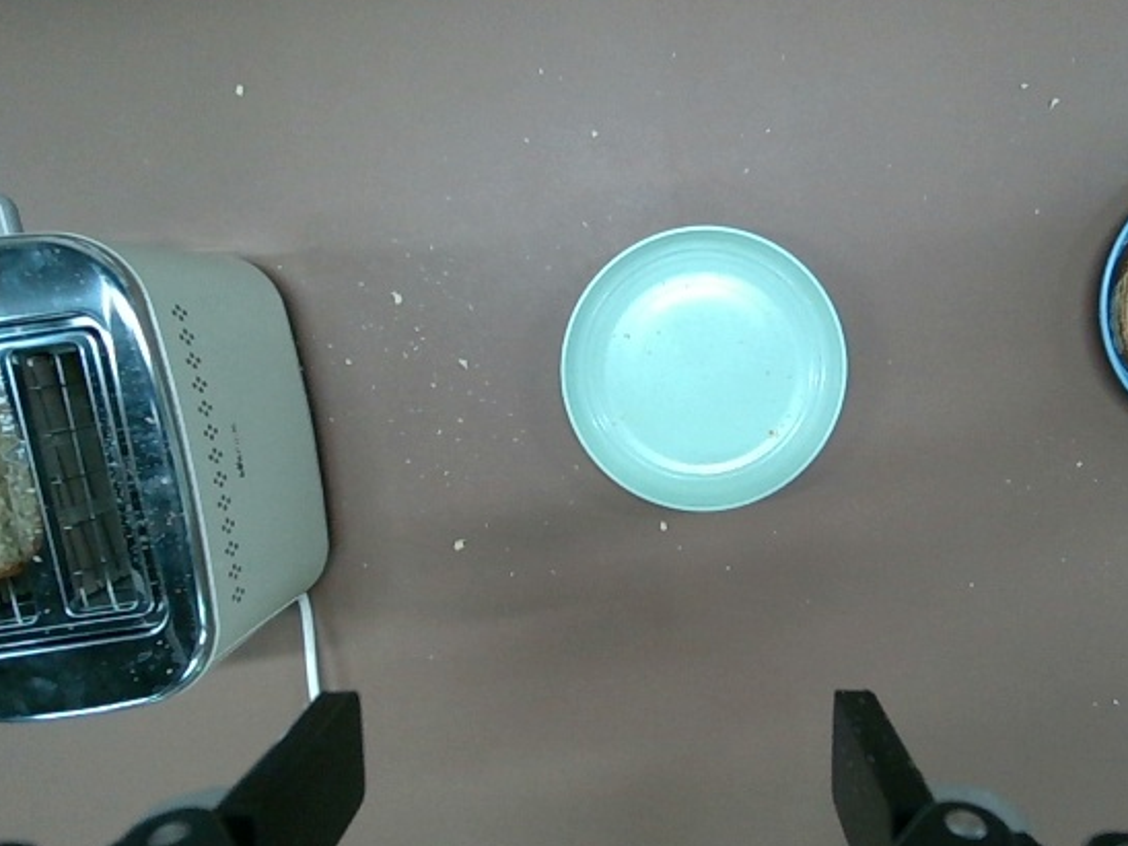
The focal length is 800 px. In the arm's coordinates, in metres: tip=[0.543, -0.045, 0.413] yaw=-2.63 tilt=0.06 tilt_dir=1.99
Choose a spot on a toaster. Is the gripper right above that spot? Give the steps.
Toaster: at (153, 412)
Spot straight below the gripper: (639, 409)
Offset right in the picture ≈ -0.240 m
Offset up in the picture ≈ 0.030 m
Picture right, in the arm's axes = (cos(yaw), sin(yaw)) = (cos(-2.63), sin(-2.63)) = (-0.872, -0.490)
Picture up, in the arm's axes = (-sin(yaw), cos(yaw)) = (0.490, -0.872)
Move = offset right × picture right + offset up × picture up = -0.240 × (-0.872, -0.490) + 0.030 × (0.490, -0.872) = (0.224, 0.091) m
New position = tip + move = (0.543, -0.045) + (0.224, 0.091) = (0.767, 0.046) m
Length of the move = √(0.224² + 0.091²) = 0.242 m
Lined up (within 0.02 m)? 0.242 ≥ 0.02, so no
